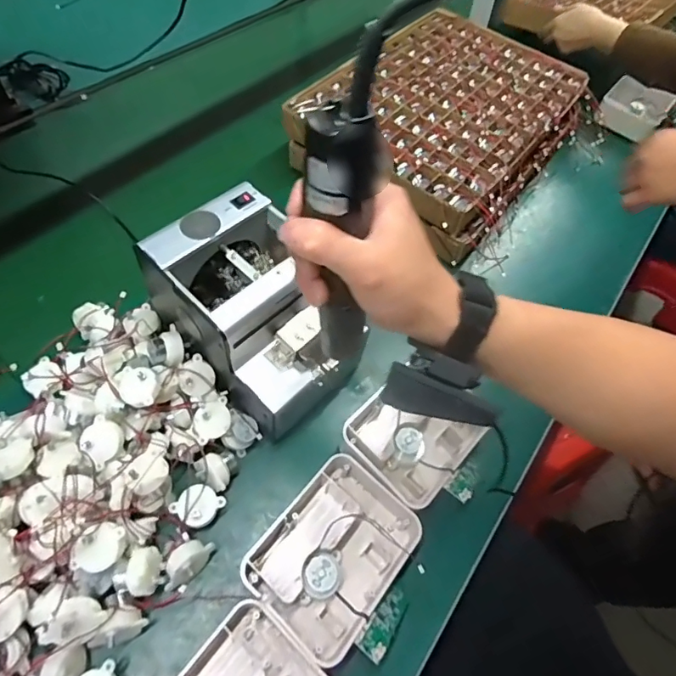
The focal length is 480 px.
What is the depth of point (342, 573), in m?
0.38
